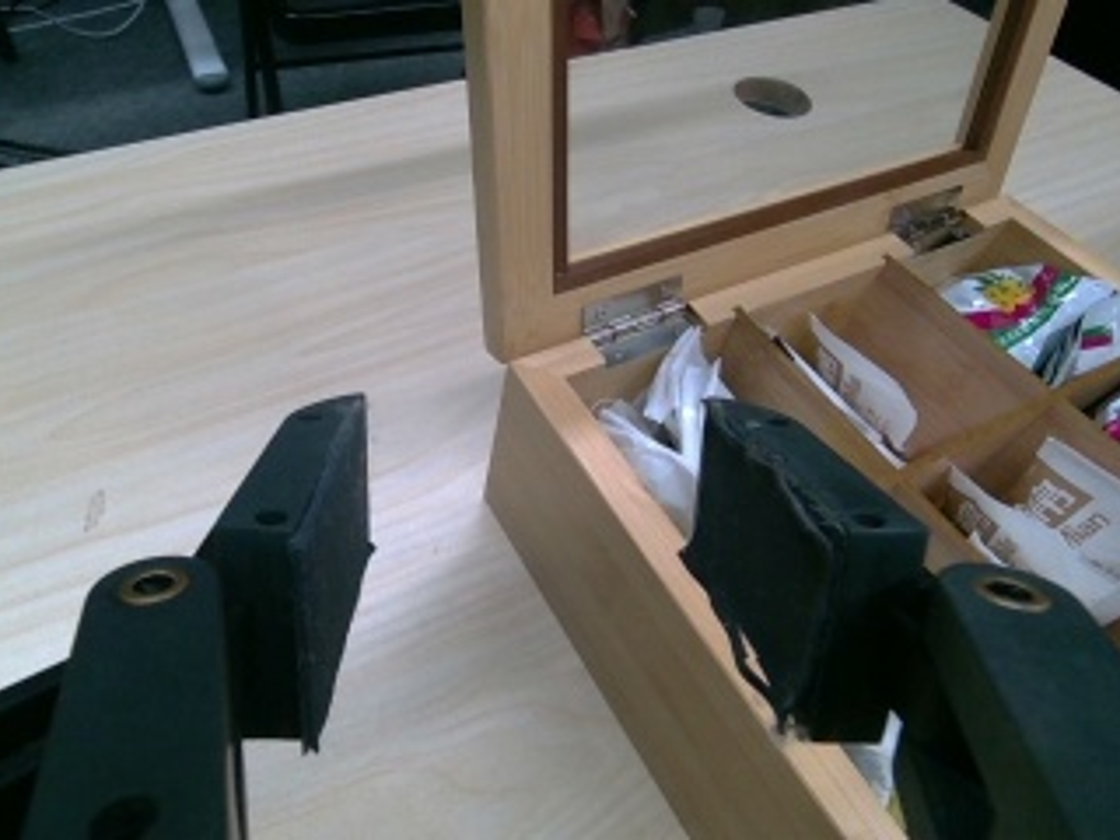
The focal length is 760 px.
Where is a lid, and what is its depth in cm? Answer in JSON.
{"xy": [747, 138], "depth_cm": 26.0}
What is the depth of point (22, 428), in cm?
28.3
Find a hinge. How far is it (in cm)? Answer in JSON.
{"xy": [635, 323], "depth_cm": 23.6}
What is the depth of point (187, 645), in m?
0.06
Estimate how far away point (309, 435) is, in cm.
9.1
